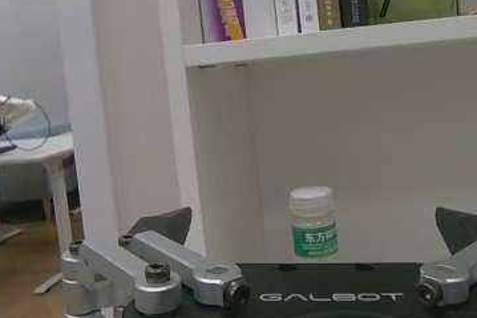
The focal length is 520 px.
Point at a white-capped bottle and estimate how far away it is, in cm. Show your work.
Pixel: (312, 222)
Opposite edges: (291, 224), (336, 221)
Span in pixels = sqrt((336 - 291)^2 + (224 - 221)^2) = 45 px
True span ≈ 4.1 cm
Distance = focal length * true span / span in pixels = 520 * 4.1 / 45 = 47.4 cm
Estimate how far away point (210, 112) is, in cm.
51.7
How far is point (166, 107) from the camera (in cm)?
72.1
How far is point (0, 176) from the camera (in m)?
4.244
